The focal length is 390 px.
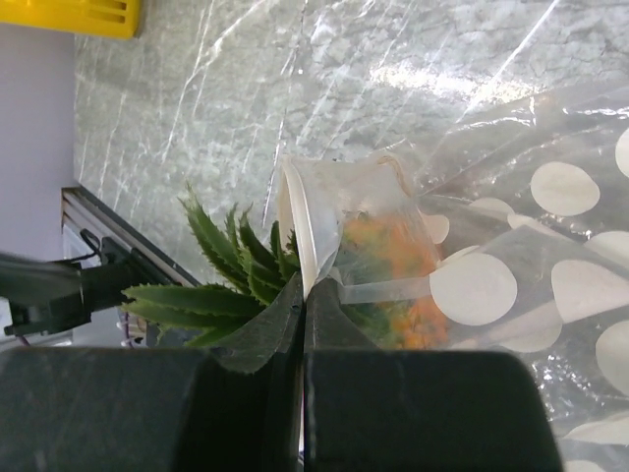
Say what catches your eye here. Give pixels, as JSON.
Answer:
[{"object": "pale zipper strip", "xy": [296, 221]}]

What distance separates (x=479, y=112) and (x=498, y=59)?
3.1 centimetres

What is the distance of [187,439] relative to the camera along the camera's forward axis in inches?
1.23

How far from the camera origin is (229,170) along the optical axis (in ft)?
1.31

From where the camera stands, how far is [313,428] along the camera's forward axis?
0.03m

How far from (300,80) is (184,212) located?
0.751 feet

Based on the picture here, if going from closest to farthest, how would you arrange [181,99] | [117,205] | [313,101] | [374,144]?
[374,144] < [313,101] < [181,99] < [117,205]

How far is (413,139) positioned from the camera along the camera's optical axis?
265 mm

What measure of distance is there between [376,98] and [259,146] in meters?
0.13

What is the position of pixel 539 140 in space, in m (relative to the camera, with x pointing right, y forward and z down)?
(0.122, 0.215, -0.053)

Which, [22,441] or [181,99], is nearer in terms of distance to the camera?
[22,441]

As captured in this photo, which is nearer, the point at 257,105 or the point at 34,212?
the point at 257,105

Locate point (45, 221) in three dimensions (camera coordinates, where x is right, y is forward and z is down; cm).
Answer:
(-52.3, 72.3, -2.3)

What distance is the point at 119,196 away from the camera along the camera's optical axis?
0.58 meters

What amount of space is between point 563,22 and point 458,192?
0.10 metres

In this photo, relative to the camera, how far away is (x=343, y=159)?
305 millimetres

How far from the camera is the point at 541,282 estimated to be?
21.2cm

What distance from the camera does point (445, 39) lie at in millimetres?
243
